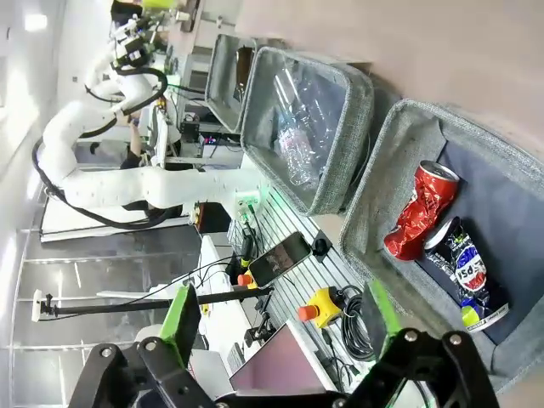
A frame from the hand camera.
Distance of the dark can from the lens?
26.7 cm
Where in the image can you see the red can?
(422, 209)
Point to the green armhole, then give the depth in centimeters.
I can't answer that: there isn't a green armhole in the photo.
